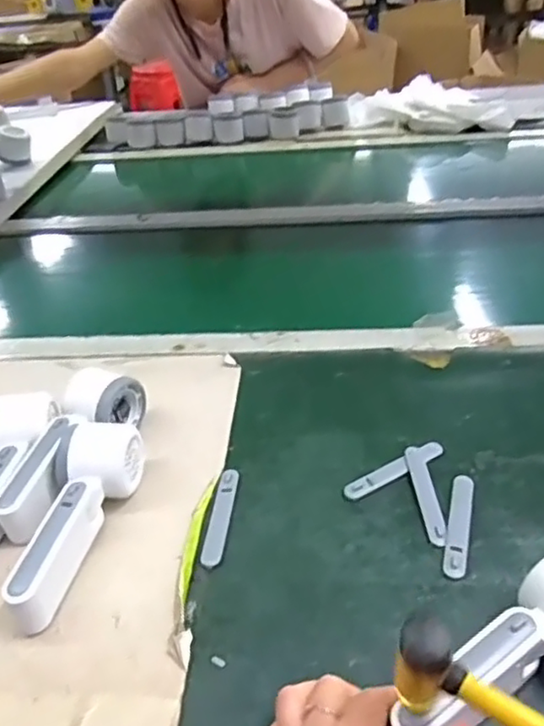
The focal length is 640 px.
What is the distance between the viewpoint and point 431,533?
1.526ft

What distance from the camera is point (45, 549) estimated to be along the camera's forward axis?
429 millimetres

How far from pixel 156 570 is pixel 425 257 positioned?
1.17m

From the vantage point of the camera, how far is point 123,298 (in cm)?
164.4

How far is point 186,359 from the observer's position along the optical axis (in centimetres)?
66.1

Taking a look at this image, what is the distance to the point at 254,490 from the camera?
51.4 centimetres

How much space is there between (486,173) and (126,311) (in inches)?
36.03

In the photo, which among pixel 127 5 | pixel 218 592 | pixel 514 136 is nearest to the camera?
pixel 218 592

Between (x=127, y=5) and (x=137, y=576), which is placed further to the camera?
(x=127, y=5)

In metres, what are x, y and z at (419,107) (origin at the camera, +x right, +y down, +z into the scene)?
(0.294, -0.508, 1.286)

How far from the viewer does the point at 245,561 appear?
0.46 metres

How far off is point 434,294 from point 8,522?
1.22 meters

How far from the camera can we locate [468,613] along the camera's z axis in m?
0.42

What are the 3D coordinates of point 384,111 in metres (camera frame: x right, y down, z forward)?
(0.230, -0.516, 1.324)

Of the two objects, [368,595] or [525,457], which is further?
[525,457]

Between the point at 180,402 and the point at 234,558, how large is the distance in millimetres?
192

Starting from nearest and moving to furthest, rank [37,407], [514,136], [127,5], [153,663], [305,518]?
1. [153,663]
2. [305,518]
3. [37,407]
4. [514,136]
5. [127,5]

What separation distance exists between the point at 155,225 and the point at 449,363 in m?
0.57

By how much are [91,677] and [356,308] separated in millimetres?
1285

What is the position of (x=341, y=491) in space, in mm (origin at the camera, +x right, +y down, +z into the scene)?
(55, 102, 505)

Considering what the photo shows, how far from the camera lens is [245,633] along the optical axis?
414 mm

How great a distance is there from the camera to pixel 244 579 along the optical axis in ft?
1.47

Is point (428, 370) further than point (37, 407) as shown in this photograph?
Yes
